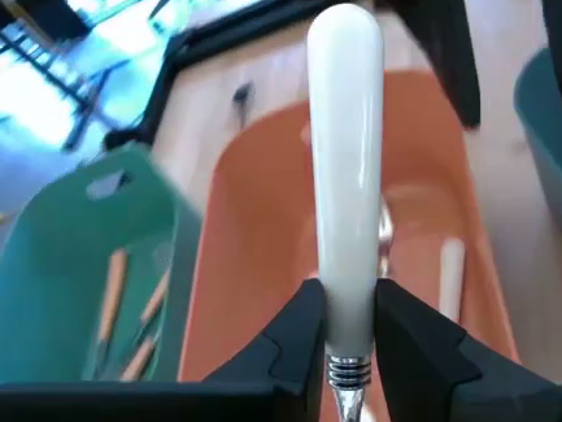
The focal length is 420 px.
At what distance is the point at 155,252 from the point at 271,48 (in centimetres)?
33.0

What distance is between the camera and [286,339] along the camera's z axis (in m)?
0.071

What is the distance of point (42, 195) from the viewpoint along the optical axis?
46.1 cm

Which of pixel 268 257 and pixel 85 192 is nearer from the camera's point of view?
pixel 268 257

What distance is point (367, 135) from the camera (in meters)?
0.088

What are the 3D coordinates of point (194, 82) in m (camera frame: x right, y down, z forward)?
(-0.134, -0.199, 0.666)

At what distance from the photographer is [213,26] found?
27.46 inches

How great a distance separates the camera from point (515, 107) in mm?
230

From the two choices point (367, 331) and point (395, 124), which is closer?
point (367, 331)

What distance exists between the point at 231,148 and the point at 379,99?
0.854 feet

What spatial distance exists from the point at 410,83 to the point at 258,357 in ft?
0.872

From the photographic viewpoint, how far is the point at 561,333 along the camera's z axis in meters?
0.265

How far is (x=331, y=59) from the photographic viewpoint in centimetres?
8.5

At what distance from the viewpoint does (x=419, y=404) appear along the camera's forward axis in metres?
0.069

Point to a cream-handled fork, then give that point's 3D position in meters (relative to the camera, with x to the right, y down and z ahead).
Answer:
(345, 156), at (0.014, -0.011, 0.089)

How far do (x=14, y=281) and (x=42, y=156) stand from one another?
2.688 meters

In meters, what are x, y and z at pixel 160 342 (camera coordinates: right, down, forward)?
(-0.094, 0.103, 0.332)

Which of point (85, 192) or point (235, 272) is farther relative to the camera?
point (85, 192)
